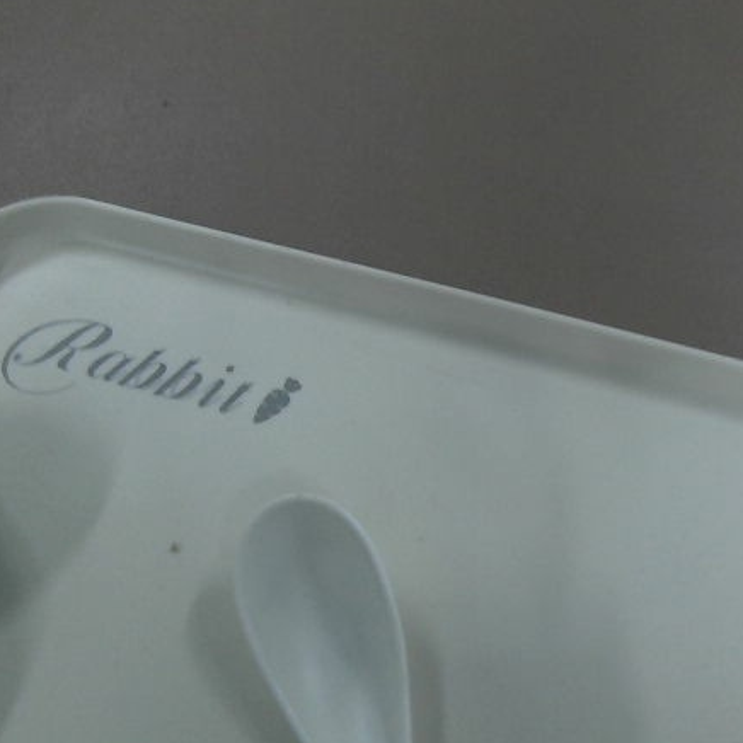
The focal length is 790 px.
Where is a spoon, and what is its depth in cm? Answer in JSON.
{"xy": [312, 588], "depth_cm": 20.2}
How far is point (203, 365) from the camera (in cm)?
23.5
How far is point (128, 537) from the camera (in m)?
0.21
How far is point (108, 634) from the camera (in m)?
0.20
